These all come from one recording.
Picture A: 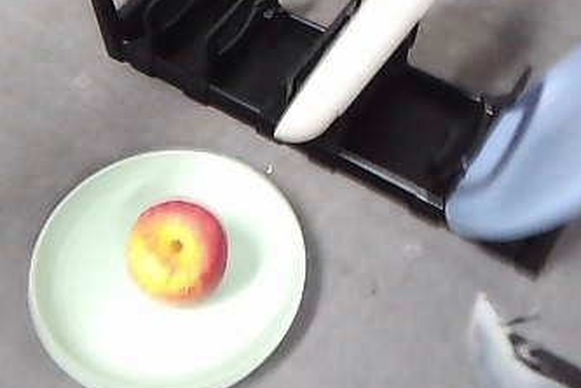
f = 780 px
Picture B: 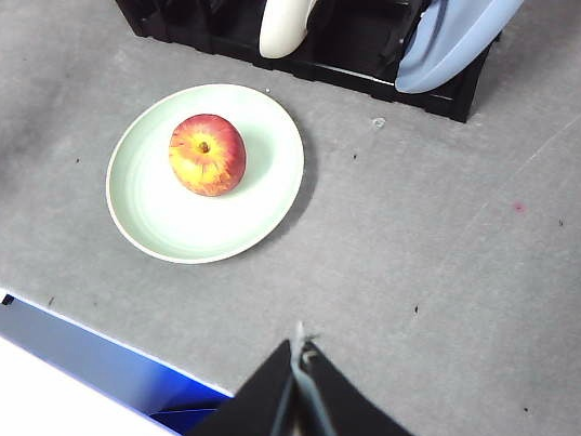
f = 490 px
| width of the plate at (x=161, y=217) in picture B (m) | 0.199 |
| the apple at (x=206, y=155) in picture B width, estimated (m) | 0.068 |
